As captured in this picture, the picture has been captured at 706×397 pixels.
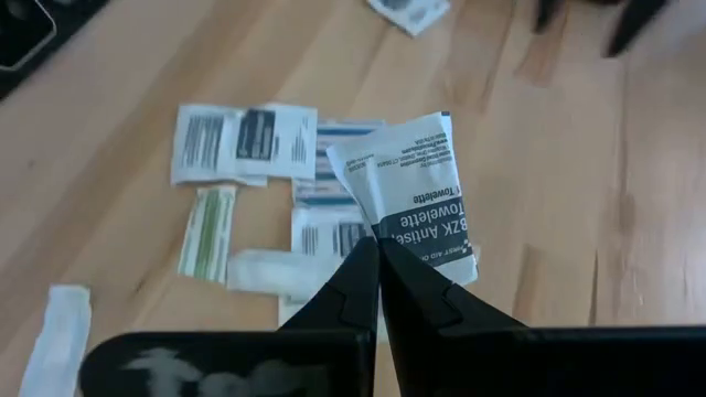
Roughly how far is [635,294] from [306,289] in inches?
7.48

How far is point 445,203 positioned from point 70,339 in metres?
0.178

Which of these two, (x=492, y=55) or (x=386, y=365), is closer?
(x=386, y=365)

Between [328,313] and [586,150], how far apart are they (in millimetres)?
253

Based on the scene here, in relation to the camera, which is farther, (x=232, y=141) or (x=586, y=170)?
(x=586, y=170)

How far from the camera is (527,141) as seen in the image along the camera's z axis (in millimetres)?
243

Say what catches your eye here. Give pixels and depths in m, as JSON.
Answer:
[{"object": "white towelette packet", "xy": [414, 189], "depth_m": 0.110}, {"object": "wooden table", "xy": [552, 165], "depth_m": 0.237}, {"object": "greenish striped strip", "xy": [210, 229], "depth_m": 0.191}]

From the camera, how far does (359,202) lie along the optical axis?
0.352 ft

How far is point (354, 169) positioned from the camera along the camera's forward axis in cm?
10.6

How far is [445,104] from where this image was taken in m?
0.248

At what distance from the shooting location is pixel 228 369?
0.036m

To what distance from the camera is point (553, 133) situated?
0.249 m

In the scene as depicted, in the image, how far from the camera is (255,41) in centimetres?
25.0

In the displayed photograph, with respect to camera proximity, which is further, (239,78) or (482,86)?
(482,86)

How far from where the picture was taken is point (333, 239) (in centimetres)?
19.7

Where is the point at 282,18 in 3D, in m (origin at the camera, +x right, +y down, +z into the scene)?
(-0.050, -0.131, 0.262)

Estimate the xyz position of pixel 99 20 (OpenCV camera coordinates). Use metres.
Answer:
(-0.170, -0.119, 0.240)

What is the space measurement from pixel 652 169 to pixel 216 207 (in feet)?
0.942
